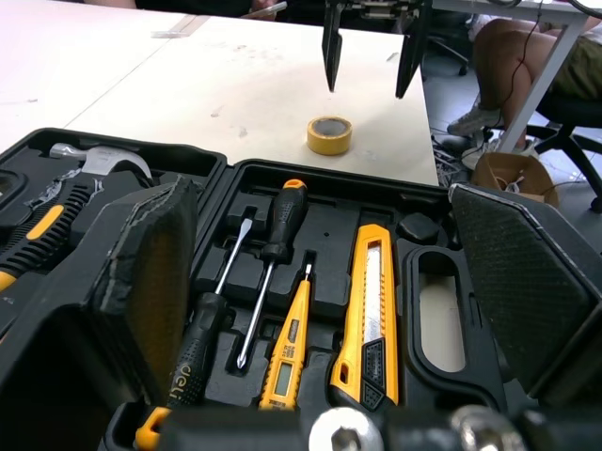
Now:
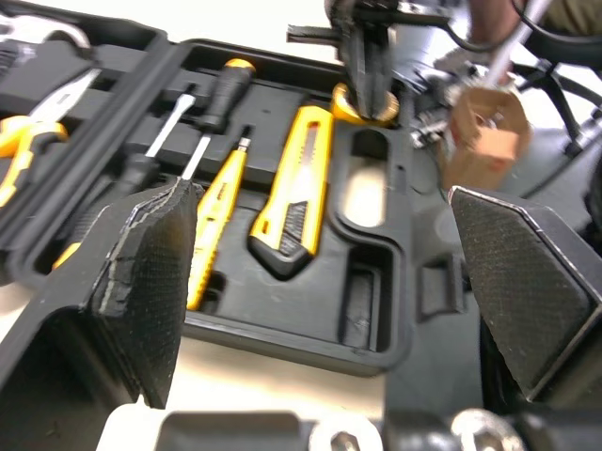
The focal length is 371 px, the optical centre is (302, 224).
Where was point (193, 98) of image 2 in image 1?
[251, 221]
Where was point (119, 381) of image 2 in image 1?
on the gripper
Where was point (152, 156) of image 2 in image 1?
[221, 293]
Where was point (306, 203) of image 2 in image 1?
[380, 342]
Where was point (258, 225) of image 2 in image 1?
[336, 372]
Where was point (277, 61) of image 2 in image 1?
[327, 177]
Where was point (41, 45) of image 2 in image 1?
[108, 177]
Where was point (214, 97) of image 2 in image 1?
[276, 223]
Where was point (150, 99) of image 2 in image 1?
[213, 227]
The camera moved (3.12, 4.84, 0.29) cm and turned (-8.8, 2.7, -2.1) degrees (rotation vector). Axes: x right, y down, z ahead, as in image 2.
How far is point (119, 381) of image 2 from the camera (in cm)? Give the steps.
Match in image 1: it moves with the camera, so can't triangulate
Depth ≈ 6.3 cm
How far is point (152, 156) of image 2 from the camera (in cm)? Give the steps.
Match in image 1: (221, 293)
Lens distortion: small
Without the rotation = (221, 293) rotated by (8.8, -2.7, 2.1) degrees = (202, 232)
Shift in y = 232 − 156 = 76 px
Pixels from centre = 232 − 224 = 8 px
Depth = (focal length × move down − pixels from centre × move ahead) ÷ shift = (371 × 4.84 − 8 × 0.29) ÷ 76 = (1795.64 − 2.32) ÷ 76 = 1793.32 ÷ 76 = 23.6 cm
